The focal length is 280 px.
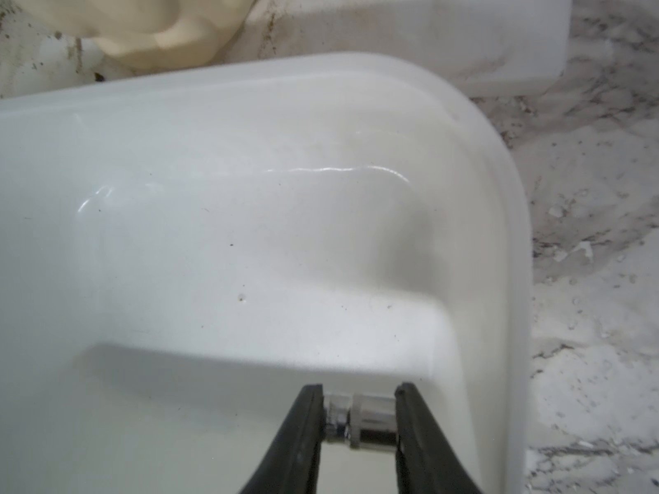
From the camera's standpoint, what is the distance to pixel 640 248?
0.11 metres

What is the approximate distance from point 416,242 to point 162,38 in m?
0.13

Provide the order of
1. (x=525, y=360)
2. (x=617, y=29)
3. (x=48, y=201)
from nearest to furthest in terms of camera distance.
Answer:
(x=525, y=360) → (x=617, y=29) → (x=48, y=201)

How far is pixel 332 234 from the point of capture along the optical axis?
0.464ft

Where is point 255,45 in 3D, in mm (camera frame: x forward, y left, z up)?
(131, 34, 87)

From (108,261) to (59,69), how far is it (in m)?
0.10

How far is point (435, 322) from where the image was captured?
5.26 inches

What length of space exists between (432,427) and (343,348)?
0.258 ft

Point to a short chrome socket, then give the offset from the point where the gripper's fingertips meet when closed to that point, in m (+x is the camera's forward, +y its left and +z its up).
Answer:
[375,421], offset (-0.014, -0.006, 0.002)

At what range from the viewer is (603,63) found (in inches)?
4.25

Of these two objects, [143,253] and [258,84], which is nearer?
[258,84]

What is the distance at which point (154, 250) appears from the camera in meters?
0.17

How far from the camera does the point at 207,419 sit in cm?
17.4

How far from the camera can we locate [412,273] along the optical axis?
133 millimetres

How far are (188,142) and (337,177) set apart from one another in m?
0.07

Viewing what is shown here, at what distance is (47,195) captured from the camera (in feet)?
0.54

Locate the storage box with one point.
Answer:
(210, 80)

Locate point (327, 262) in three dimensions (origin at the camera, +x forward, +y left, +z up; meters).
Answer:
(0.144, 0.000, -0.008)

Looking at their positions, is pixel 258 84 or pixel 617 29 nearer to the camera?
pixel 258 84
